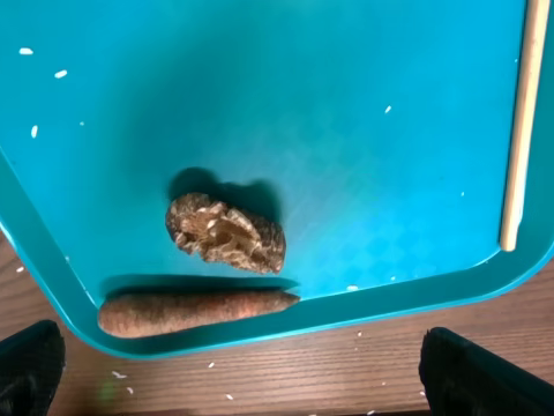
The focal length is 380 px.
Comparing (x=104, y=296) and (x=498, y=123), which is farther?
(x=104, y=296)

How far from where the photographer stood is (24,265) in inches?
8.99

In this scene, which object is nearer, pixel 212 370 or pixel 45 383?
pixel 45 383

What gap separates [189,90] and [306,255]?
11.8 cm

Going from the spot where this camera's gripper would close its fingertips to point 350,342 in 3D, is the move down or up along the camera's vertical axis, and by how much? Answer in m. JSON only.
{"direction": "down", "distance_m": 0.064}

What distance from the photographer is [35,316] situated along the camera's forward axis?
0.250 m

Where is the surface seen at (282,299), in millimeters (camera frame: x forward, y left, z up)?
(235, -3, -57)

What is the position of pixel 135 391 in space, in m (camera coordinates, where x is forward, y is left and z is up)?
(0.294, 0.115, -0.149)

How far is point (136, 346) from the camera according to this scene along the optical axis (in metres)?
0.248

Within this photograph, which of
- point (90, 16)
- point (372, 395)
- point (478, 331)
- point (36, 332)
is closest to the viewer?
point (36, 332)

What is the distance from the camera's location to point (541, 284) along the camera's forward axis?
0.258m

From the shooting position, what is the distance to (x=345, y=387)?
0.302 metres

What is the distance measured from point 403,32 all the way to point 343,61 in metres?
0.029

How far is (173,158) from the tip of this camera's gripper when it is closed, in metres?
0.128

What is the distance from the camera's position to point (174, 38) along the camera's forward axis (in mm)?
170

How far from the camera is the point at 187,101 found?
0.603 ft

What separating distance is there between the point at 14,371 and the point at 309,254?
178 millimetres

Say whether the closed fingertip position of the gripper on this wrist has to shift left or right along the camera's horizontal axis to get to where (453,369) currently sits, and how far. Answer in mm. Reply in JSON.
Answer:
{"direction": "right", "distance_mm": 48}

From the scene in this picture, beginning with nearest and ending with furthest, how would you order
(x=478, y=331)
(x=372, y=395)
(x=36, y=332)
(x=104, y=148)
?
(x=36, y=332)
(x=104, y=148)
(x=478, y=331)
(x=372, y=395)

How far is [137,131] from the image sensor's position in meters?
0.189

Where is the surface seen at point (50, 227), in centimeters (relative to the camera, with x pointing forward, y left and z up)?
(21.3, 13.6, -1.1)

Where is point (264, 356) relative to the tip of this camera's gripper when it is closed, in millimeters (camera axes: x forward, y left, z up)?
(186, 0, -77)

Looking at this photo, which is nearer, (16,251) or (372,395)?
(16,251)

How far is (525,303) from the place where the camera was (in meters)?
0.266

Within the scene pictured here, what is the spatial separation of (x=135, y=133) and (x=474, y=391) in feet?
0.577

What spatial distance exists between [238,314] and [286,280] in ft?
0.124
